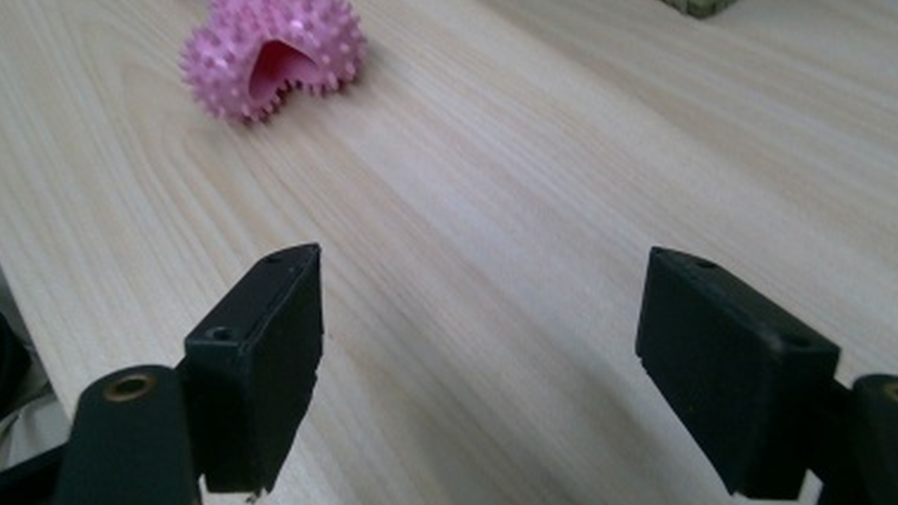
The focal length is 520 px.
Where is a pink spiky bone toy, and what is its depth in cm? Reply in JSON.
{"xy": [278, 41], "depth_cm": 16.1}
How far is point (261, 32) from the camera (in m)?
0.16
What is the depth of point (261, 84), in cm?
16.5
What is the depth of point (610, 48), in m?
0.17
